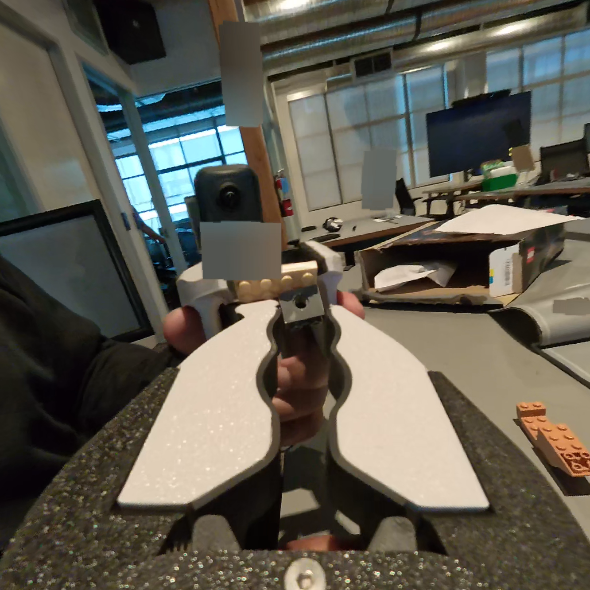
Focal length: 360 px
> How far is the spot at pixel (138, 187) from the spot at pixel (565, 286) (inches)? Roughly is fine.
200 in.
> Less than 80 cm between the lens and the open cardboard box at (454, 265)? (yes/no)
Yes.
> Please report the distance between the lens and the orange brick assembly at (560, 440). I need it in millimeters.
196 mm.
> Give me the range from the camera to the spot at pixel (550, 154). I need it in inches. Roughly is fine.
151 in.
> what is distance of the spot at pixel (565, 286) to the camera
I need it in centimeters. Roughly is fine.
48 cm.
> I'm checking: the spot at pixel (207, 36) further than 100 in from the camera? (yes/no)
Yes.
